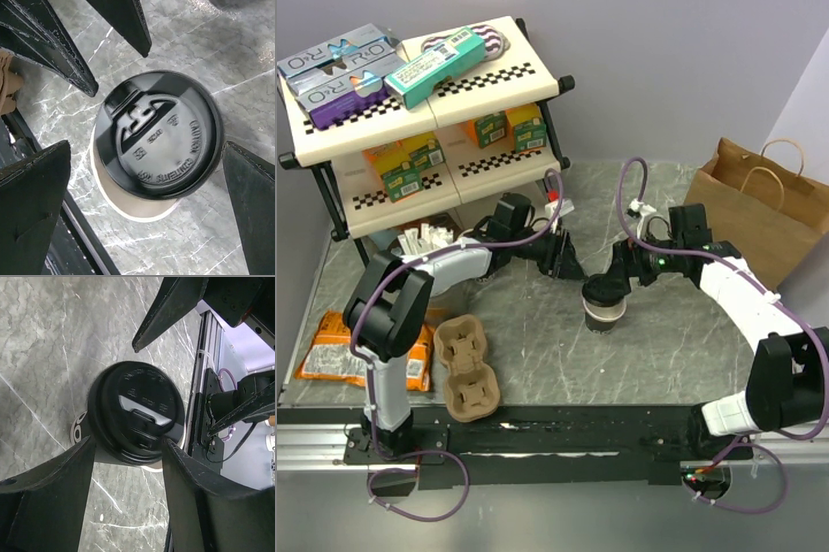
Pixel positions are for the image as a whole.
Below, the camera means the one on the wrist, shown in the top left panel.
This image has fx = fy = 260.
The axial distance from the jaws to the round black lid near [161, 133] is 1.7 cm.
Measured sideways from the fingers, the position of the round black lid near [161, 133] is 0.9 cm right.
